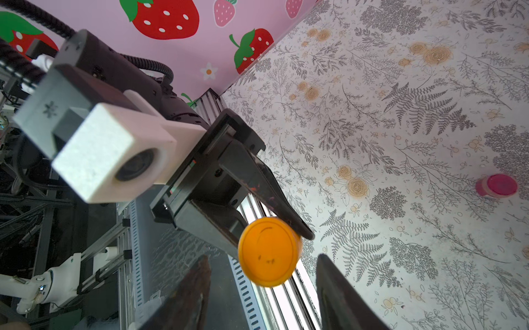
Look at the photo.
Robot, how far are your fingertips from the lid in centimeters? Leave out the unit.
0.8
